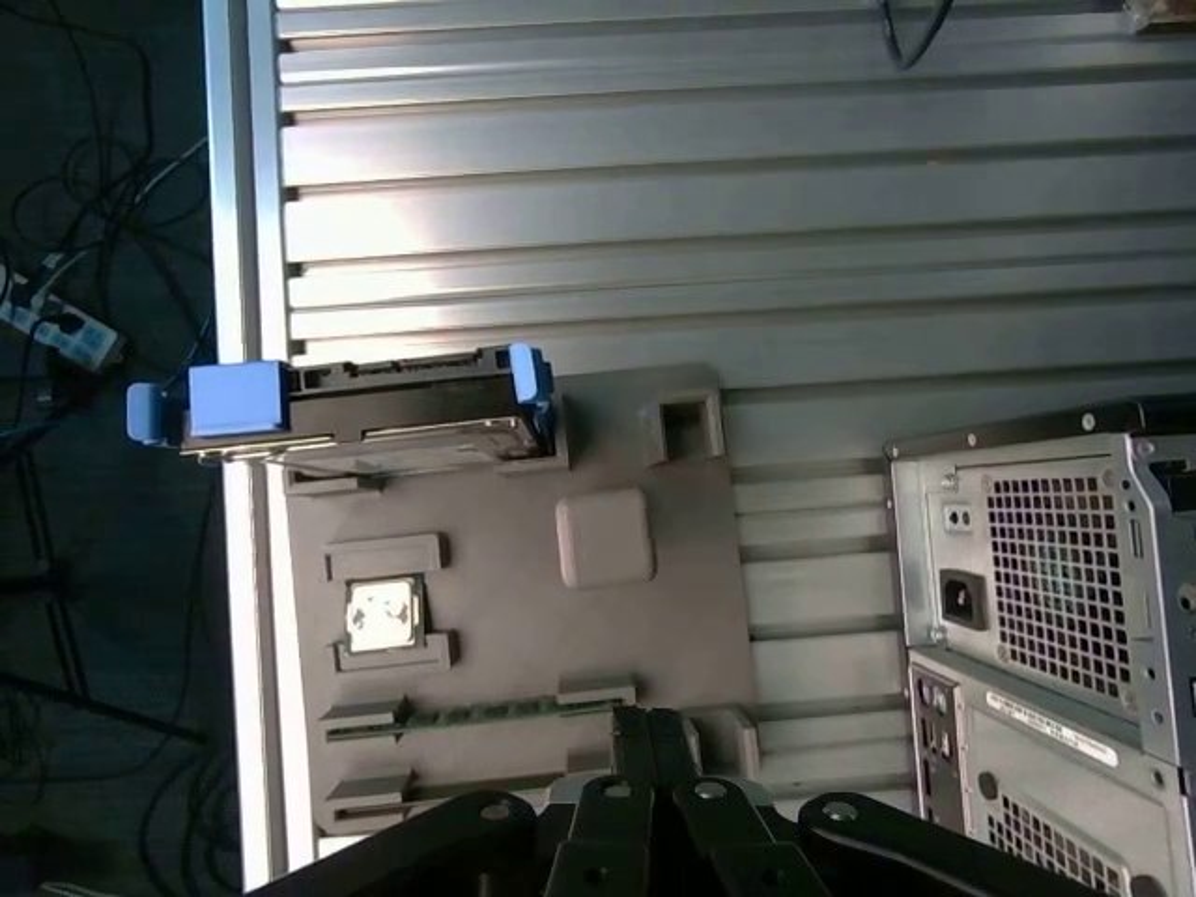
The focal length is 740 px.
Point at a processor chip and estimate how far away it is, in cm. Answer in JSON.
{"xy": [384, 610], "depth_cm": 34.9}
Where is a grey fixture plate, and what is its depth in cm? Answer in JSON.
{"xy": [692, 563], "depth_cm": 36.2}
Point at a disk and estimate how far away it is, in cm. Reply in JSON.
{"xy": [357, 417], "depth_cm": 21.5}
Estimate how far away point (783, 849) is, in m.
0.09
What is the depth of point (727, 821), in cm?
10.1
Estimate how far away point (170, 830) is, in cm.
113.9
